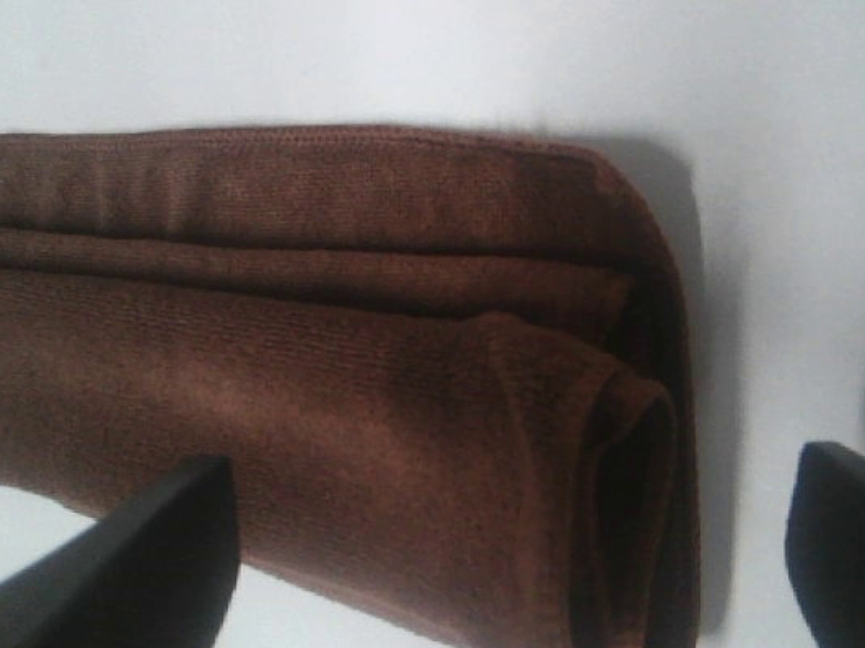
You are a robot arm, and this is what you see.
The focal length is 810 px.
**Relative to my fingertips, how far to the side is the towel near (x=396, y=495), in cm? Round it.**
Maybe 2 cm to the left.

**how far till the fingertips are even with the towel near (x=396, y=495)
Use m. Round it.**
About 0.02 m.

